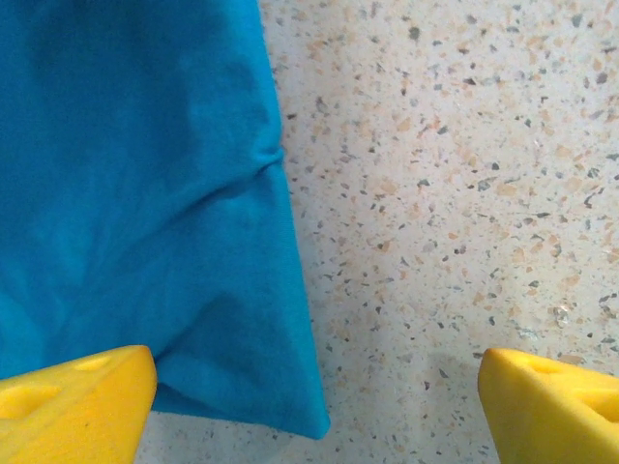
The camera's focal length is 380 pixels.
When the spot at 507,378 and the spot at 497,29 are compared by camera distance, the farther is the spot at 497,29.
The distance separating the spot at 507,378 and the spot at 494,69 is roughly 82 mm.
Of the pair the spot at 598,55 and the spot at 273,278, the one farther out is the spot at 273,278.
